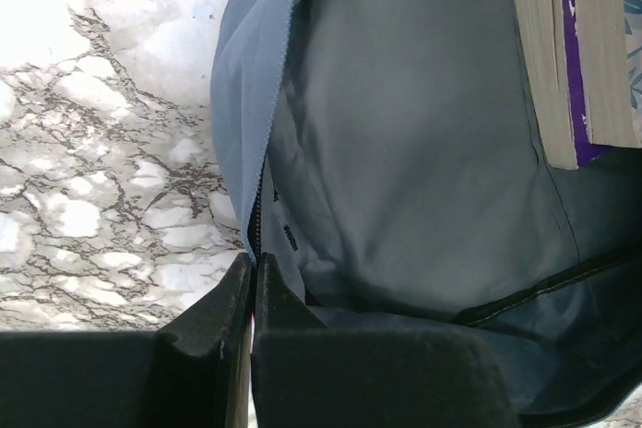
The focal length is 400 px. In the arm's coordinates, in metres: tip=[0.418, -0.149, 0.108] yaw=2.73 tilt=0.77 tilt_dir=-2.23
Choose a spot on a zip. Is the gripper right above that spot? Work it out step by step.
Zip: pixel (255, 207)
Going straight down, the gripper lands at: (228, 224)
Gap right in the image ~ -0.002 m
Gap up in the image ~ 0.022 m
Image right, in the arm's axes = (cos(yaw), sin(yaw)) = (cos(2.73), sin(2.73)) = (-0.916, 0.400)
Image up, in the arm's axes = (-sin(yaw), cos(yaw)) = (-0.400, -0.916)
Move = gap right * image right + gap up * image up = -0.002 * (-0.916, 0.400) + 0.022 * (-0.400, -0.916) = (-0.007, -0.021) m
New position = tip + move = (0.418, -0.149) + (-0.007, -0.021) = (0.411, -0.170) m
Length of the move = sqrt((-0.007)**2 + (-0.021)**2) = 0.022 m
Lined up (within 0.02 m)? 0.022 >= 0.02, so no
